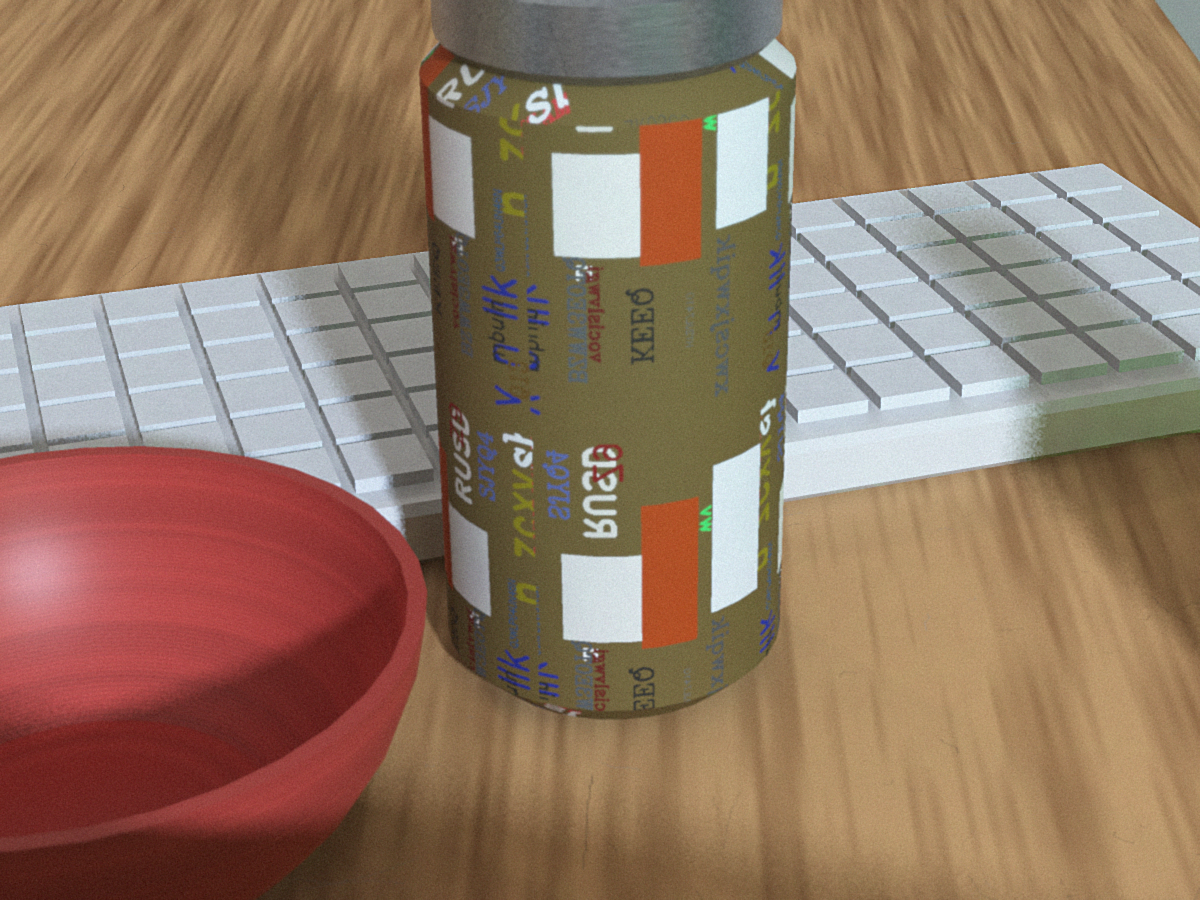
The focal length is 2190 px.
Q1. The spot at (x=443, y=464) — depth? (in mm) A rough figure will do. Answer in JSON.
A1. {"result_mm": 386}

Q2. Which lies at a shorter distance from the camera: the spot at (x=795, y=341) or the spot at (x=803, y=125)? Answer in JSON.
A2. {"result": "spot at (x=795, y=341)"}

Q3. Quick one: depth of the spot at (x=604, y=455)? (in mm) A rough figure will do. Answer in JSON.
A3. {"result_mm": 360}

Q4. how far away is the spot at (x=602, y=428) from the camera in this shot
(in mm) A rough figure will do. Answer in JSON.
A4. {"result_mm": 358}

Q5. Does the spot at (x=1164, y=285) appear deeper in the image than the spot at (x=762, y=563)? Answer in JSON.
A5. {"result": true}

